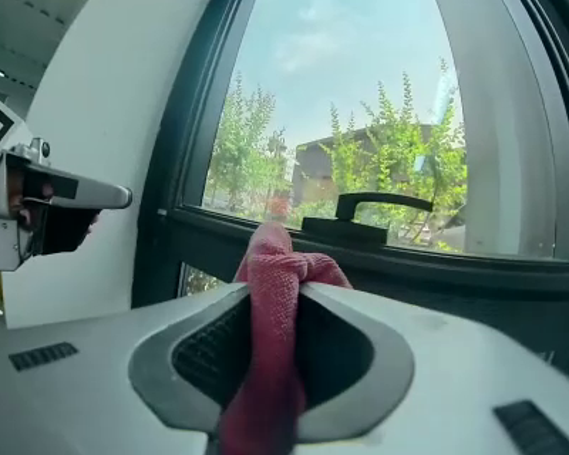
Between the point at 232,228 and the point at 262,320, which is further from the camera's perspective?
the point at 232,228

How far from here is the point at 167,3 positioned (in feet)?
0.887

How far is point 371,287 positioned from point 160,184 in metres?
0.420

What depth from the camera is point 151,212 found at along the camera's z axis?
1.315 feet

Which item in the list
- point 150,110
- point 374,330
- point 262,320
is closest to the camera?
point 374,330

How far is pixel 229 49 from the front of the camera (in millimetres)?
418

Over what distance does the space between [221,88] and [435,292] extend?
0.562 metres

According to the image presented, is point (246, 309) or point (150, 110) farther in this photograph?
point (150, 110)

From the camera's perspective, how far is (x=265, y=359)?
9.4 centimetres

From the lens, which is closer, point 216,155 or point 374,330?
point 374,330

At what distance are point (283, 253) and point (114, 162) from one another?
38.9 centimetres

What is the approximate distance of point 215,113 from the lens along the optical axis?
441 mm

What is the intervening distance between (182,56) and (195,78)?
7.0 cm

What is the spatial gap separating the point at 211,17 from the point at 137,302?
0.704 m

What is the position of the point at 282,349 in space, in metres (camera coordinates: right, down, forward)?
(-0.001, 0.055, 0.094)

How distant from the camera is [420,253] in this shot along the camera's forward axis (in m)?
0.232

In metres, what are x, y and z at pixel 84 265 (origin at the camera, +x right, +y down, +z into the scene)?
(-0.349, 0.085, 0.302)

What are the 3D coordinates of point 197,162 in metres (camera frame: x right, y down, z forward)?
(-0.193, -0.137, 0.434)

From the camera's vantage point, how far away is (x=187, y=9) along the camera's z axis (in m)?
0.315

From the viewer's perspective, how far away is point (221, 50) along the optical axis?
15.62 inches

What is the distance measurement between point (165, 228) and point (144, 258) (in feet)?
0.265

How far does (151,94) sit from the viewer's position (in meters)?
0.331

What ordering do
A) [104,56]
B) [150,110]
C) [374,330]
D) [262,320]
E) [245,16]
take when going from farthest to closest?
[245,16] → [150,110] → [104,56] → [262,320] → [374,330]
